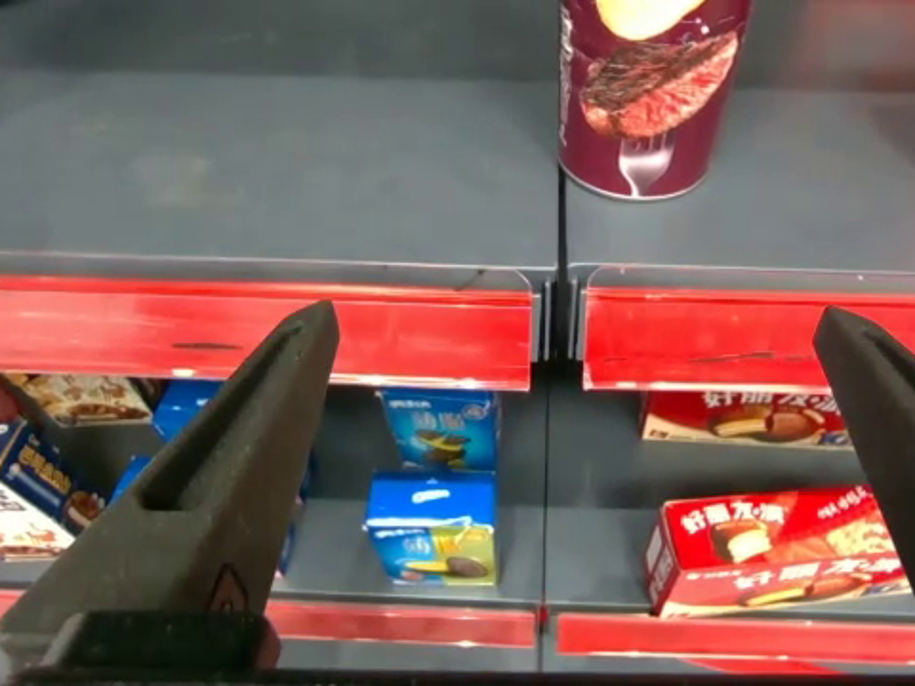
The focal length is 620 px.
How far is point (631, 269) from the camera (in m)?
0.232
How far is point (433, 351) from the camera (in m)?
0.246
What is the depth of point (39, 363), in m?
0.252
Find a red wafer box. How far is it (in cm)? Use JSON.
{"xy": [757, 551], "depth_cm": 44.0}
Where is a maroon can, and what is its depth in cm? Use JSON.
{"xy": [647, 48], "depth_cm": 20.4}
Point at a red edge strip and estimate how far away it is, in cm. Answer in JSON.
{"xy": [466, 627], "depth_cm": 53.1}
